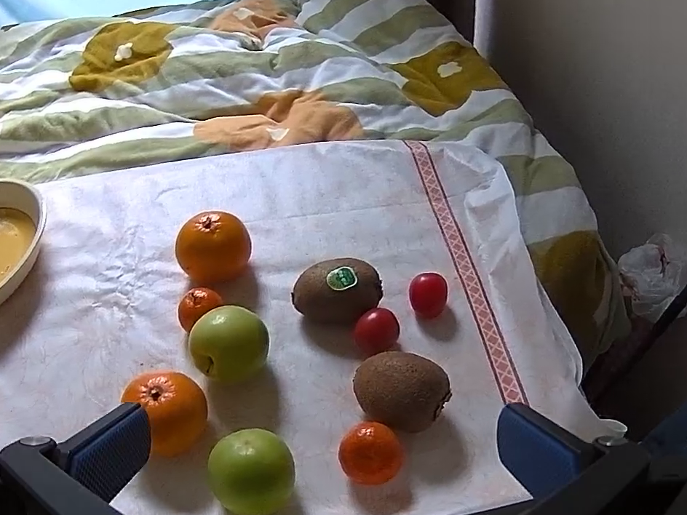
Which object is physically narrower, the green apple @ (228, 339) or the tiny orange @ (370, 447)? tiny orange
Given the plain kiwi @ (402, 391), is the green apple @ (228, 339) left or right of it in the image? left
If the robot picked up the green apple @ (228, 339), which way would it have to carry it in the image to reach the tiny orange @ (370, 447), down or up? down
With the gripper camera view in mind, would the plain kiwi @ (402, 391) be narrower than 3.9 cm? No
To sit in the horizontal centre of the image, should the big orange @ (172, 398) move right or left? right
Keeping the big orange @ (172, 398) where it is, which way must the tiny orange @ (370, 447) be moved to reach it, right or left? left
